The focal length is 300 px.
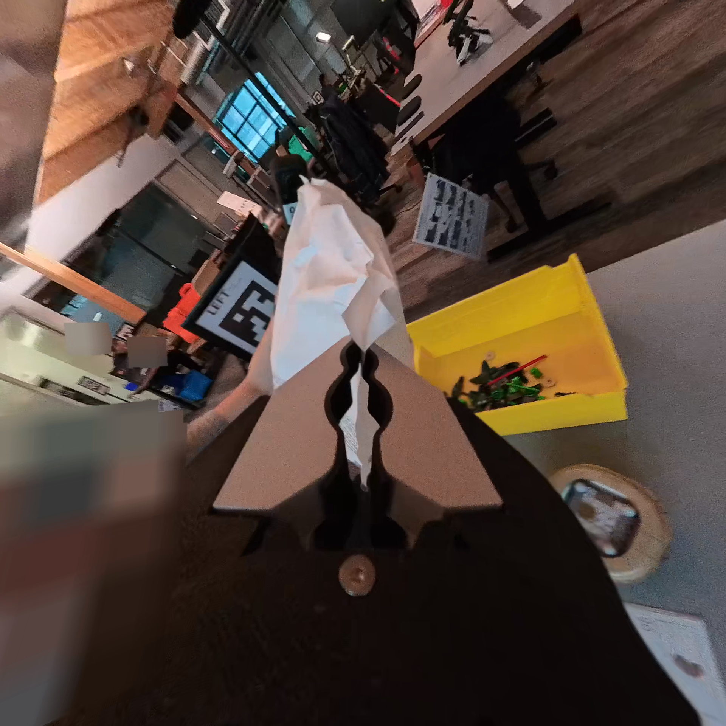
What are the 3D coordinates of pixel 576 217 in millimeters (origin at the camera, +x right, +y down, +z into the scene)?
(1016, -692, 1450)

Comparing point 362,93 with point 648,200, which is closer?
point 648,200

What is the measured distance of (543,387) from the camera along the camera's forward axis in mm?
445

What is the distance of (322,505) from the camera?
71 millimetres

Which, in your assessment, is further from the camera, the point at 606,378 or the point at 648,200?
the point at 648,200

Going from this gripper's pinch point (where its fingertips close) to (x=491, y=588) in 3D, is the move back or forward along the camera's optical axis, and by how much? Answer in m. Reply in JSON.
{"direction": "back", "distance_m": 0.105}

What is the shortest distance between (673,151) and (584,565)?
2.06 meters

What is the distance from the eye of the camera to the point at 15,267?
14.555ft

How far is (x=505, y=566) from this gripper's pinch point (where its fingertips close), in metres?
0.12

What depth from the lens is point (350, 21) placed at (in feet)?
16.12

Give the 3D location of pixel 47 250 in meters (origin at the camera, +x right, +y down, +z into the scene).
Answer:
(-4.964, -1.762, 4.786)

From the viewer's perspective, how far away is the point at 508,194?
193.3cm

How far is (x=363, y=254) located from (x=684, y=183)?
1.81 meters

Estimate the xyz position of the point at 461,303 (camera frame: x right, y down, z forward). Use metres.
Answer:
(0.167, -0.101, 0.514)

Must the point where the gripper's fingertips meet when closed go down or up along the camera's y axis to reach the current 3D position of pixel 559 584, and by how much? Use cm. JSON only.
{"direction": "down", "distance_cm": 5.1}

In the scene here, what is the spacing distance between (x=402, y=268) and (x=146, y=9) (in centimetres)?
613.0

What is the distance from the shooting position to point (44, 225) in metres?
4.85

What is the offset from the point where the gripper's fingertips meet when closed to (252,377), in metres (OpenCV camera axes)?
(-0.199, 0.040, 0.399)

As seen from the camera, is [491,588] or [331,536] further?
[331,536]

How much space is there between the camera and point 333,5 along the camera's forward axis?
4858mm

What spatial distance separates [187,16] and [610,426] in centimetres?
301.6

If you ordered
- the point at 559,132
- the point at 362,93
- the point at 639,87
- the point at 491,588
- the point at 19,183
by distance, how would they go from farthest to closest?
the point at 19,183 → the point at 559,132 → the point at 639,87 → the point at 362,93 → the point at 491,588

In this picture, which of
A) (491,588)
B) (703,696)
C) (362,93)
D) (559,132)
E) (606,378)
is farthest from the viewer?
(559,132)

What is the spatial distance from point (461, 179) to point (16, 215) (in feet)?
14.55

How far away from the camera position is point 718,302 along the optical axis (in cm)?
36.3

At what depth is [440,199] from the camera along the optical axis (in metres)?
1.36

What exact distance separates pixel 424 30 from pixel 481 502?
4.03 meters
